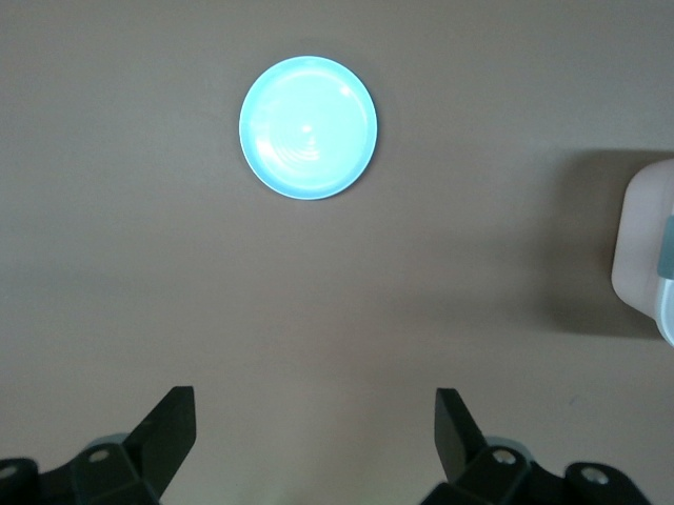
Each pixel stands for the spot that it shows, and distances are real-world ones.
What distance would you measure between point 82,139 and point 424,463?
70.4 cm

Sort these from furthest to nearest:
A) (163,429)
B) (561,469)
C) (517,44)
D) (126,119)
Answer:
1. (561,469)
2. (126,119)
3. (517,44)
4. (163,429)

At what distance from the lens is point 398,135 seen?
1.814ft

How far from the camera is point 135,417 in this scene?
2.137ft

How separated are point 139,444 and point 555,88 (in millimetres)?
601

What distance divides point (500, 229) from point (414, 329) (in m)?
0.186

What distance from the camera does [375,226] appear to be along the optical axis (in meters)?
0.575

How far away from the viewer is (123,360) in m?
0.636

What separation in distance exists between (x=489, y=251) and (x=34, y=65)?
69.1 cm

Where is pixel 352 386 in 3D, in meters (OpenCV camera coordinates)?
(0.018, 0.196, 0.617)

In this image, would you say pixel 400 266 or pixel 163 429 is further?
pixel 400 266

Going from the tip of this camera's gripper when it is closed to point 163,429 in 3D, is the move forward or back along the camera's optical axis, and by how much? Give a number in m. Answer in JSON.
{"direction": "back", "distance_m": 0.040}

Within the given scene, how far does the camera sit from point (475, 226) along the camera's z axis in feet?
1.856

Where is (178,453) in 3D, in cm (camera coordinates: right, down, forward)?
(-5.5, 6.7, 13.7)

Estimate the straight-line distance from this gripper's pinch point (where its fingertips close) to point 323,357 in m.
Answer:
0.456

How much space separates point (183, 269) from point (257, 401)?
231mm

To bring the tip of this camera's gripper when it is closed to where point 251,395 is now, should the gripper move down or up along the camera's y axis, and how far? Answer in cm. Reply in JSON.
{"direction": "down", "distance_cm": 15.2}

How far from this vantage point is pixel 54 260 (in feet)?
2.024

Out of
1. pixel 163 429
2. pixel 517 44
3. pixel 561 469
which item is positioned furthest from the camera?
pixel 561 469

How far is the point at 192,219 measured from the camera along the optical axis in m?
0.592

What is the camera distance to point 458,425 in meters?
0.123

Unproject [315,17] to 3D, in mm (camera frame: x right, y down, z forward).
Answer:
(-33, -317, 536)

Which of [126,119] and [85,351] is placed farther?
[85,351]

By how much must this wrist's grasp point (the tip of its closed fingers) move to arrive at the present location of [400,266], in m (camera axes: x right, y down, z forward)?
(0.096, -0.048, 0.417)

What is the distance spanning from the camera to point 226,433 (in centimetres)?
64.5

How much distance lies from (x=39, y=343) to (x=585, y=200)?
0.842 meters

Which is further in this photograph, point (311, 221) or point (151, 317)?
point (151, 317)
